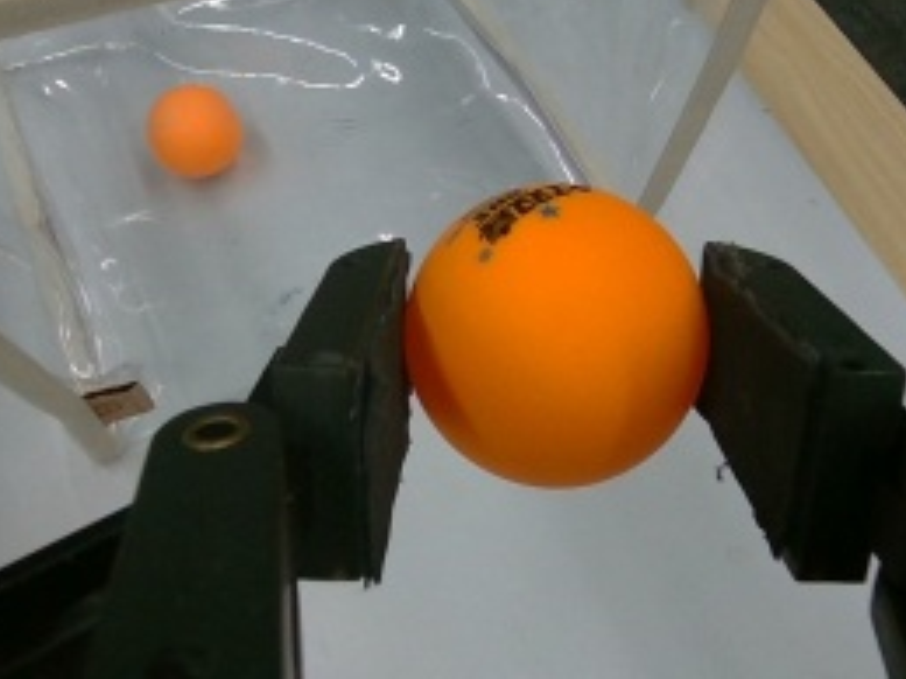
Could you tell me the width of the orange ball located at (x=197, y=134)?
roughly 3.9 cm

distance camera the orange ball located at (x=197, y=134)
roughly 32.2 cm

